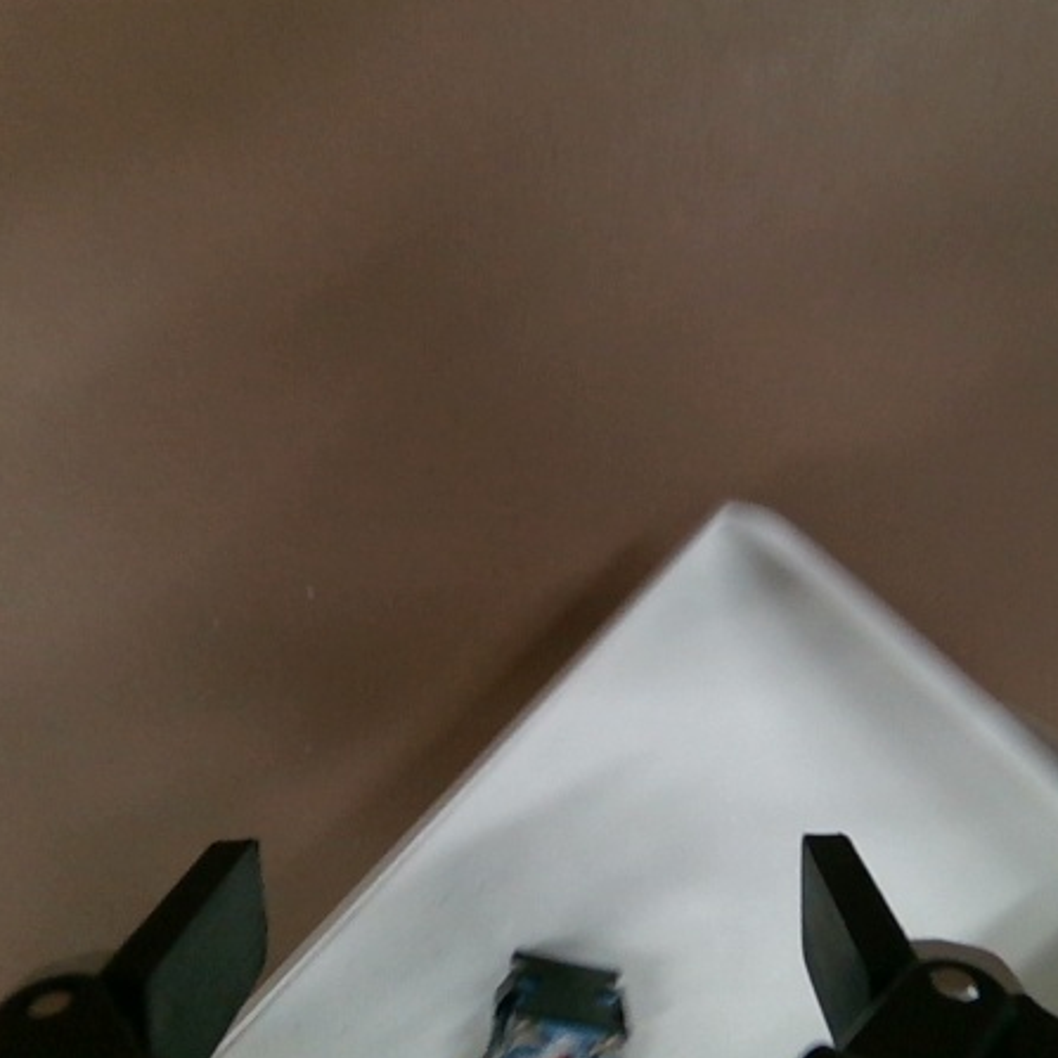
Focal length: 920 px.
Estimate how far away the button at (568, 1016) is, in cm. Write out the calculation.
Real size ~ 4.1 cm
Endpoints: (493, 1016), (626, 1016)
Apparent size = 626 - 493 = 133 px
Distance = focal length * real size / apparent size = 920 * 4.1 / 133 = 28.4 cm
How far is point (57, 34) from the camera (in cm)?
28.4
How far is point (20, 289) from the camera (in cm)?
29.7
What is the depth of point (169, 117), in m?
0.290
